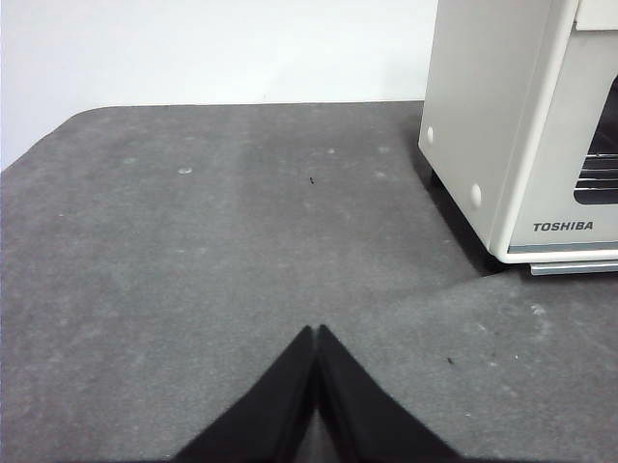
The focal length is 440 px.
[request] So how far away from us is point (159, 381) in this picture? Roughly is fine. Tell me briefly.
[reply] The distance from the camera to point (159, 381) is 25 centimetres.
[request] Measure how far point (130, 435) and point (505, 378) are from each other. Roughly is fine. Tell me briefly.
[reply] The distance separating point (130, 435) and point (505, 378) is roughly 21 centimetres.
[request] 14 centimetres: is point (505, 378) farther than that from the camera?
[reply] Yes
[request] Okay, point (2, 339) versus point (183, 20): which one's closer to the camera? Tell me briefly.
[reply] Comparing point (2, 339) with point (183, 20), the nearer to the camera is point (2, 339).
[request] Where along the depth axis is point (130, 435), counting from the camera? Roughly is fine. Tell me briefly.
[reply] From the viewpoint of this photo, point (130, 435) is 23 centimetres away.
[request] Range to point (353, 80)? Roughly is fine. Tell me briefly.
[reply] From where the picture was taken, point (353, 80) is about 70 centimetres away.
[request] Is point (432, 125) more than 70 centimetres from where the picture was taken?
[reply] No
